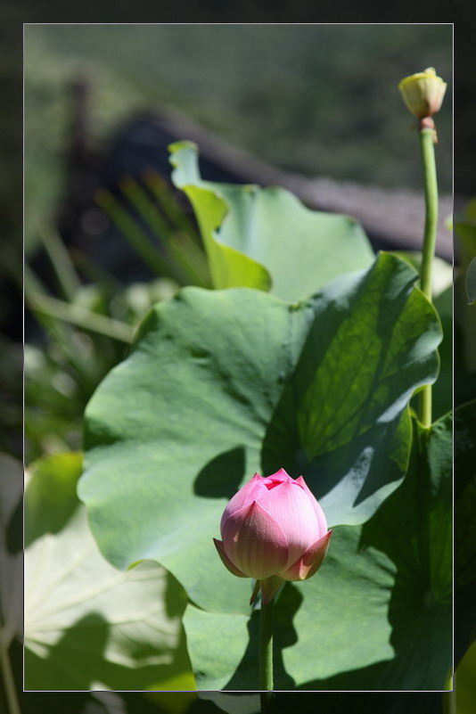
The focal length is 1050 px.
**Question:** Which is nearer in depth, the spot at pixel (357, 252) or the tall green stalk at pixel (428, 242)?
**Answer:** tall green stalk at pixel (428, 242)

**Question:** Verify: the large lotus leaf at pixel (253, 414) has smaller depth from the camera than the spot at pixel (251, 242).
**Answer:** Yes.

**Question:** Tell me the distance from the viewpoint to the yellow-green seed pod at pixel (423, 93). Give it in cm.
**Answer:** 84.2

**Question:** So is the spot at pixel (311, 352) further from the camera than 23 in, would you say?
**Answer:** Yes.

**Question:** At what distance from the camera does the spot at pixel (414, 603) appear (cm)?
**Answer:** 83.2

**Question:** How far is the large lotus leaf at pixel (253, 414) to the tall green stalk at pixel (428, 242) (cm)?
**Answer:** 20.8

